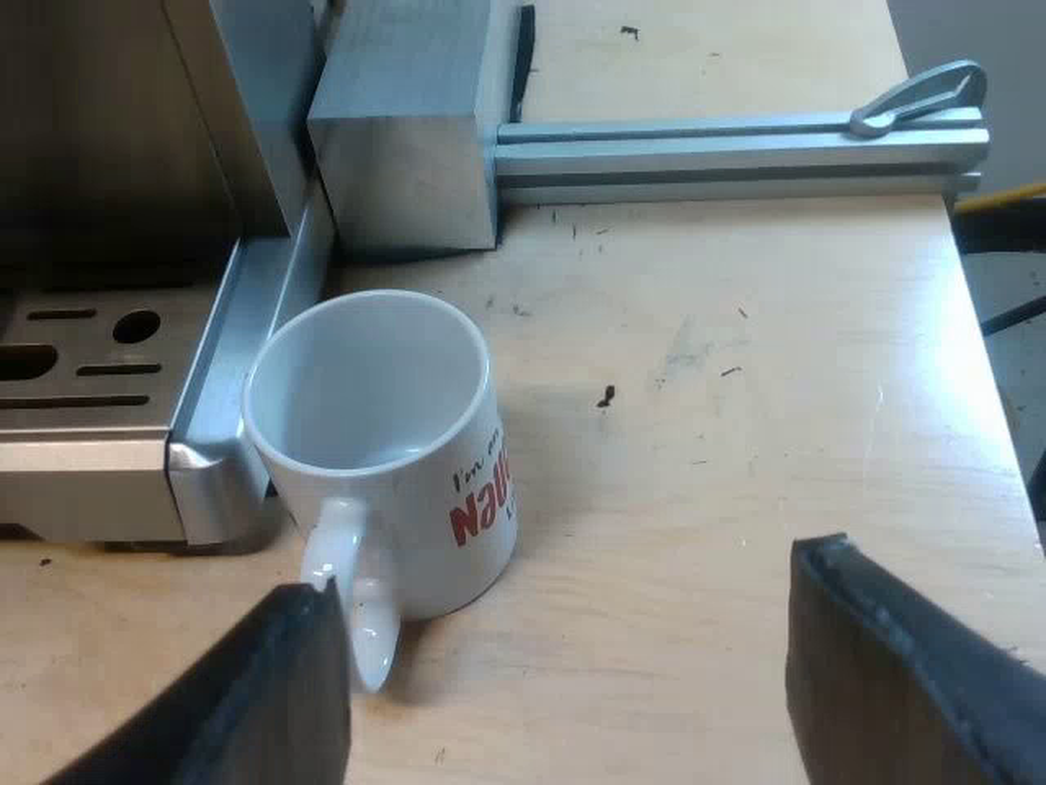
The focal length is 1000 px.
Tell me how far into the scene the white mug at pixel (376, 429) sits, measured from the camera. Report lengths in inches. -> 15.6 in
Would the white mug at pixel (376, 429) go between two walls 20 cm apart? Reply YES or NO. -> YES
